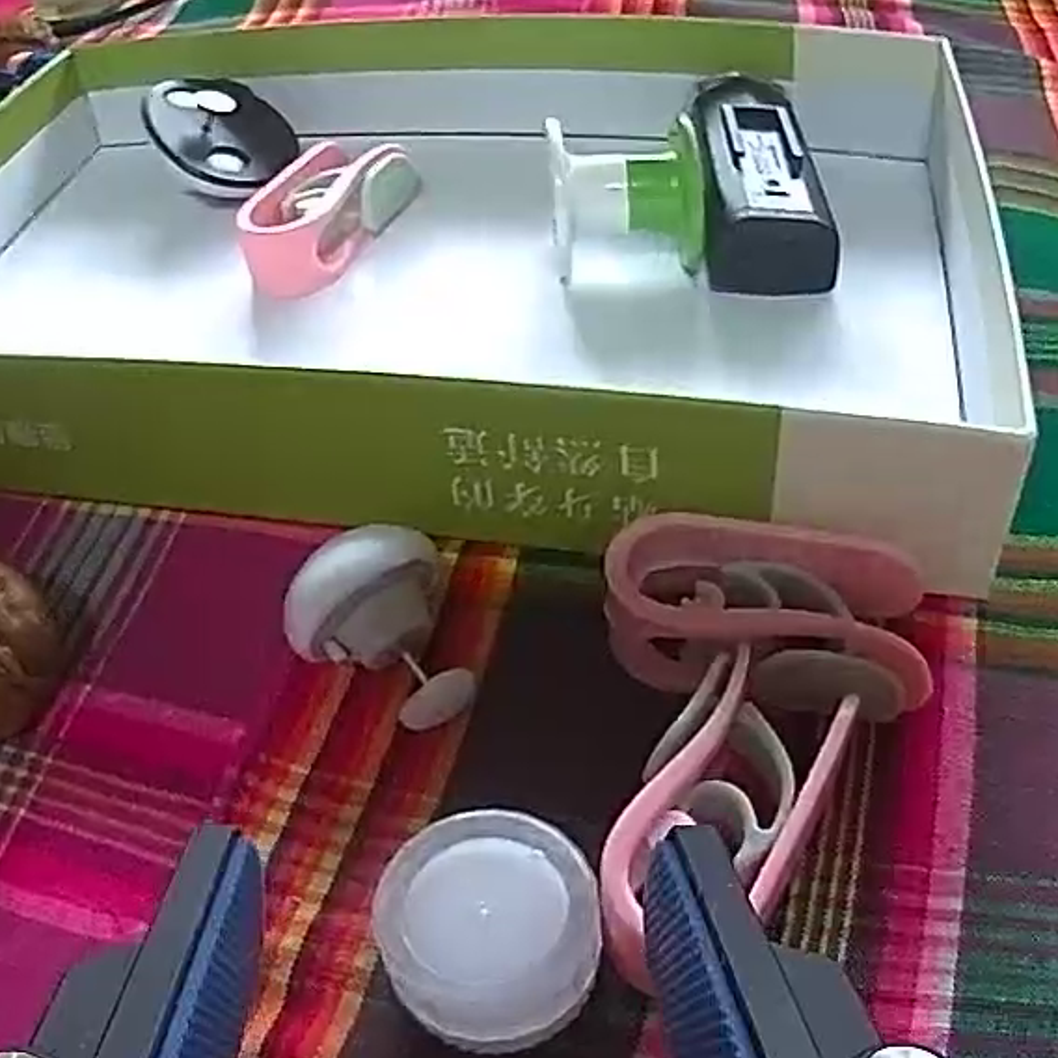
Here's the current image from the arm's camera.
Operator: A gripper sweeps horizontally across the image from the left edge to the right edge. Which does it pass first, the white cap located at <488, 935> or the black block located at <760, 189>?
Robot: the white cap
Operator: In OpenGL-style texture coordinates with v = 0 at the bottom of the image, which has the smaller v, the black block located at <760, 189> or the white cap located at <488, 935>?
Robot: the white cap
Operator: Suppose each object is pasted where the other one was. Is the white cap located at <488, 935> now to the left or right of the black block located at <760, 189>?
Robot: right
